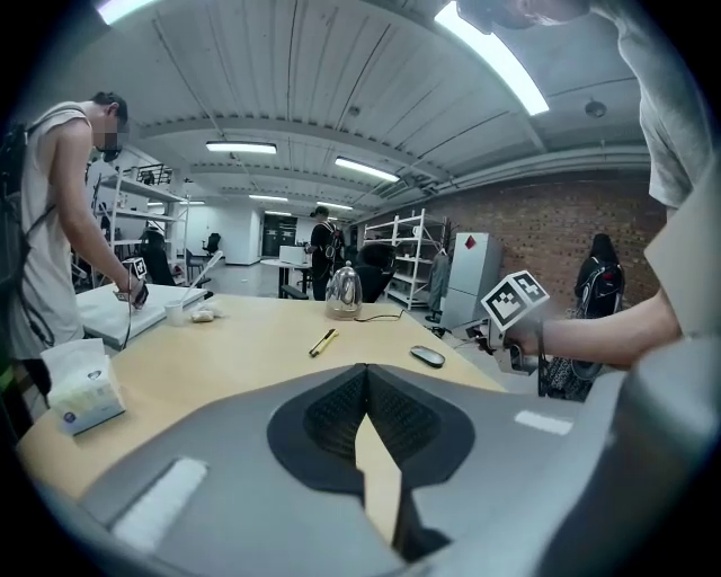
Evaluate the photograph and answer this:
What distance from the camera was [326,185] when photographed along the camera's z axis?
13.340 feet

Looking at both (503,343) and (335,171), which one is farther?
(335,171)

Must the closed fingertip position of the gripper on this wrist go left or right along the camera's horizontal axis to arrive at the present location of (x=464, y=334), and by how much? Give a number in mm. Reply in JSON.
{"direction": "right", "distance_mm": 187}

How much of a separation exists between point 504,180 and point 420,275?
248.3 centimetres

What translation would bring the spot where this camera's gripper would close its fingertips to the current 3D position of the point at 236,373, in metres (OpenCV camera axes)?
(-0.287, 0.144, 0.186)

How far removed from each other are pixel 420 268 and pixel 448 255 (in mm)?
956

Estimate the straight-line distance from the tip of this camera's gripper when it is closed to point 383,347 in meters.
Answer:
0.431

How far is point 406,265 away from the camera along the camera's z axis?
13.827 feet

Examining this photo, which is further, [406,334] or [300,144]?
[300,144]

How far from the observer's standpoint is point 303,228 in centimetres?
525.9

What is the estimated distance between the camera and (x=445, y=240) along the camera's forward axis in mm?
3073

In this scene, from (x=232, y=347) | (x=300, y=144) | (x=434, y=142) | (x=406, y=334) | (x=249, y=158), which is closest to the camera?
(x=232, y=347)

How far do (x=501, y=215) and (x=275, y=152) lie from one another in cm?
369.2

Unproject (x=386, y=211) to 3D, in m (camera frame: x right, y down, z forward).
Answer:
(0.717, -2.205, 4.909)

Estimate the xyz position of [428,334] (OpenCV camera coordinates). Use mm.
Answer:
(260, 201, 638)

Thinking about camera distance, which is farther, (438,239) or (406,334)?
(438,239)

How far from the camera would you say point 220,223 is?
4654 millimetres

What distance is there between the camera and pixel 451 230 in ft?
10.057

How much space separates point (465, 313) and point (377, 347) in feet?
7.190

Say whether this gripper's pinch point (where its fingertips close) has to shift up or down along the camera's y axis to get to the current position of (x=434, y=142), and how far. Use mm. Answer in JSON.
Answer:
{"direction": "up", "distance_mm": 2231}

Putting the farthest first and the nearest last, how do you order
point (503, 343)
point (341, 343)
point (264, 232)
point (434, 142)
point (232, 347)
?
point (264, 232) > point (434, 142) > point (341, 343) > point (232, 347) > point (503, 343)

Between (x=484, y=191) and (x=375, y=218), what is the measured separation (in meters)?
3.481

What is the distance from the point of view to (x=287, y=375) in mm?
332

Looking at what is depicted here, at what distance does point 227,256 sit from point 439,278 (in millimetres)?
6525

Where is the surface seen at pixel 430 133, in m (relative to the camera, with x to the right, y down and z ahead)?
(0.967, -2.157, 1.867)

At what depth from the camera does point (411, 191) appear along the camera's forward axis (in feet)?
11.532

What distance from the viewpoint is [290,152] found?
8.906 ft
